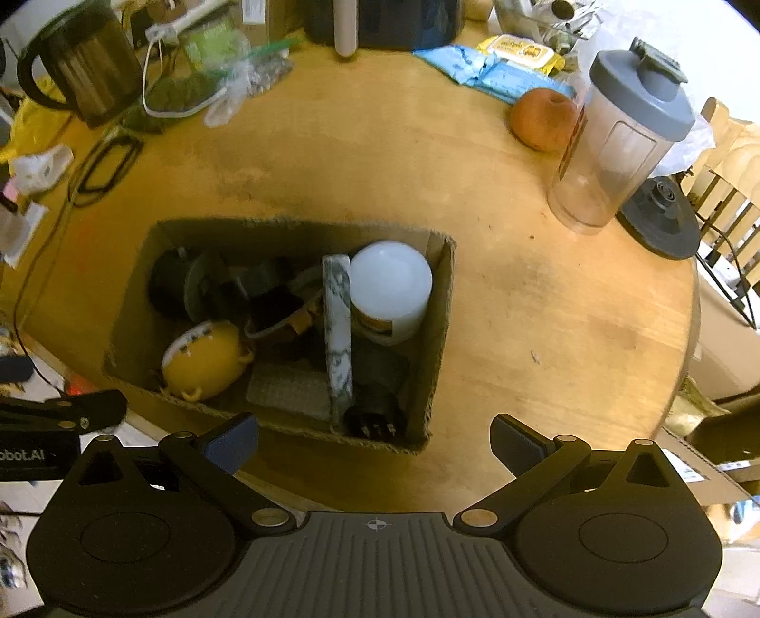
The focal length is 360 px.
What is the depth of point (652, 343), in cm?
26.8
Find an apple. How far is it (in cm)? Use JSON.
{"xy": [541, 118], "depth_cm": 30.4}
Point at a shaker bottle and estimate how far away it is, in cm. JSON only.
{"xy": [622, 142], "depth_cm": 19.4}
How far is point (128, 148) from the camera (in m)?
0.39
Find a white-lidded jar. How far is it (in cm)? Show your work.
Pixel: (390, 289)
Edge pixels: (350, 296), (432, 289)
Span in pixels = sqrt((432 - 350)**2 + (296 - 289)**2) = 82 px
True span ~ 5.1 cm
Distance from the camera = focal length * true span / span in pixels = 360 * 5.1 / 82 = 22.4 cm
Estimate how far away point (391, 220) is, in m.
0.32
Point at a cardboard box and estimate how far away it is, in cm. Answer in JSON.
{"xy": [439, 333], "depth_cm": 20.4}
